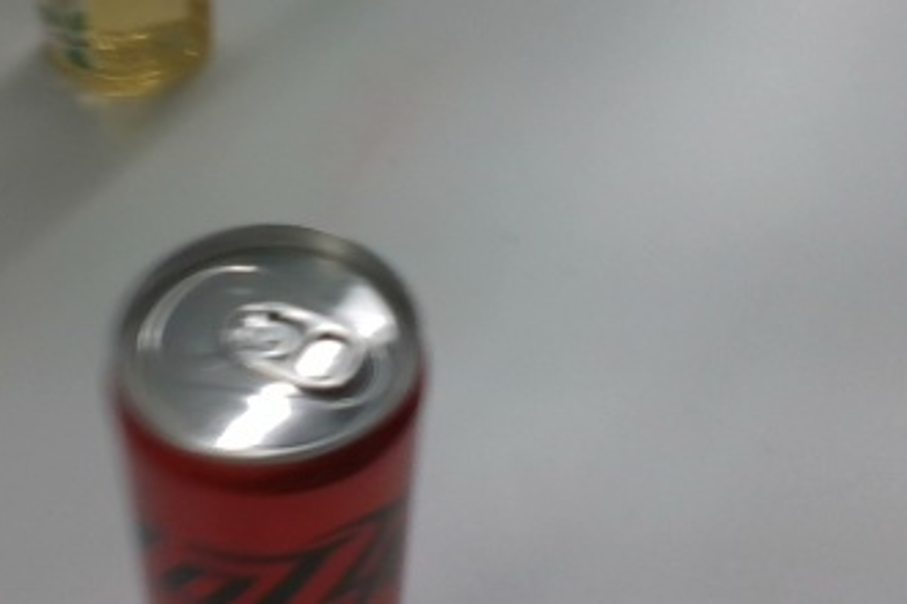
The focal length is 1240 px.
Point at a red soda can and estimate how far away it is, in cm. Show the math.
Location: (267, 495)
Endpoints: (133, 494), (410, 494)
Size in pixels = 410 − 133 = 277 px
True size ≈ 4.5 cm
Depth = focal length × true size / size in pixels = 1240 × 4.5 / 277 = 20.1 cm
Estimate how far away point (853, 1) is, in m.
0.46
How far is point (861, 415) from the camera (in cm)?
34.1
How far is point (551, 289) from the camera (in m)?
0.37
